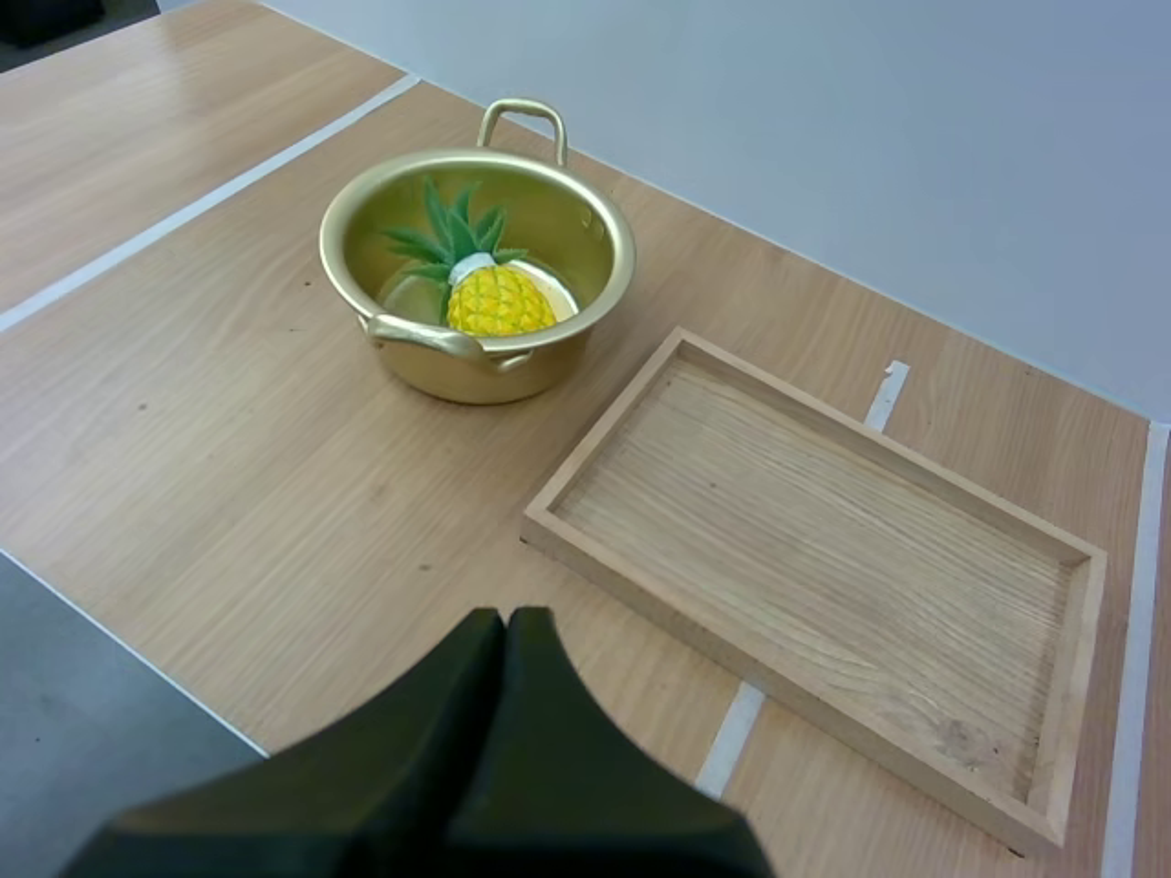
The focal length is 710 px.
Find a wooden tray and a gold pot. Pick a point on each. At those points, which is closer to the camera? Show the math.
Wooden tray: at (901, 604), depth ≈ 35.5 cm
Gold pot: at (575, 236), depth ≈ 44.1 cm
Compare the depths: 35.5 < 44.1
Closer: wooden tray
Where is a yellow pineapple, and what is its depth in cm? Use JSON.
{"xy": [494, 297], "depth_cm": 37.7}
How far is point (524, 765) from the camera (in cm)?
6.5
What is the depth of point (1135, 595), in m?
0.386
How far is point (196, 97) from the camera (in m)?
0.545
